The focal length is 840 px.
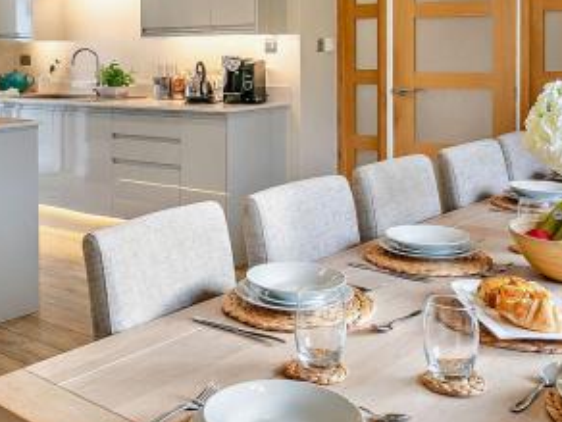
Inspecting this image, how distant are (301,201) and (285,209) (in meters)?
0.08

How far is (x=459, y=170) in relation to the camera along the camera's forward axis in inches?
124

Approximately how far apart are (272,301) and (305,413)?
517 mm

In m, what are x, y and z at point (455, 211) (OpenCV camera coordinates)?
(0.56, 0.00, 2.84)

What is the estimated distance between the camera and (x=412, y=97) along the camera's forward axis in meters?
5.45

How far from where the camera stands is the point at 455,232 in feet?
7.19

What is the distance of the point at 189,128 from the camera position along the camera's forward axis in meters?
5.21

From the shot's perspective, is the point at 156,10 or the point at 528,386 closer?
the point at 528,386

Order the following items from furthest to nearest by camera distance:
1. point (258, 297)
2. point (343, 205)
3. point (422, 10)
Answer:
point (422, 10), point (343, 205), point (258, 297)

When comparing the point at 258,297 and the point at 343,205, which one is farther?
the point at 343,205

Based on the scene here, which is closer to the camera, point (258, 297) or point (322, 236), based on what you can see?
point (258, 297)

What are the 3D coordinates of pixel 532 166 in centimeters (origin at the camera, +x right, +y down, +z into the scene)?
(106, -20, 374)

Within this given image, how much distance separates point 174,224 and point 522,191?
4.80ft

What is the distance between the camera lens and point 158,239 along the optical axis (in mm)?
1765

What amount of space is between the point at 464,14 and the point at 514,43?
354 mm

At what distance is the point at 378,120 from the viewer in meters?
5.59

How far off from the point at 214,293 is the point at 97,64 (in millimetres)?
5197

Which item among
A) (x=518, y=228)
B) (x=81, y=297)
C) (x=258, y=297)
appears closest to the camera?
(x=258, y=297)

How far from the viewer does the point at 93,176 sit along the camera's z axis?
580 centimetres

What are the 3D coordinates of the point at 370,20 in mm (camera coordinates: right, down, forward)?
(579, -1254, 5567)

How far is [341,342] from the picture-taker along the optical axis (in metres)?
1.32

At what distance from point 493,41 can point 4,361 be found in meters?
3.34

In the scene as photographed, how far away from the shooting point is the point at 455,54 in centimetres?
526
